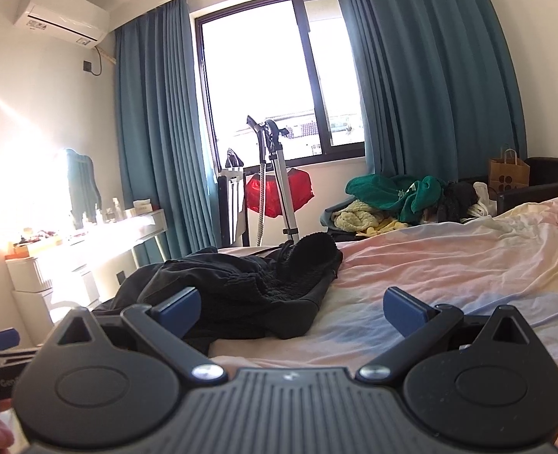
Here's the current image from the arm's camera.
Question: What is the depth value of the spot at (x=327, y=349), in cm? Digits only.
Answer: 39.2

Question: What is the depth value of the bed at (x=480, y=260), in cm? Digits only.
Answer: 54.8

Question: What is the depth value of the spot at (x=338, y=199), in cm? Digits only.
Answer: 199.0

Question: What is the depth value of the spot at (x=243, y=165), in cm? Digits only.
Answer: 219.6

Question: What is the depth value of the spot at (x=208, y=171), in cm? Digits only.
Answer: 200.8

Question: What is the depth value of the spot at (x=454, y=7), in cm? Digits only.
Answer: 135.5

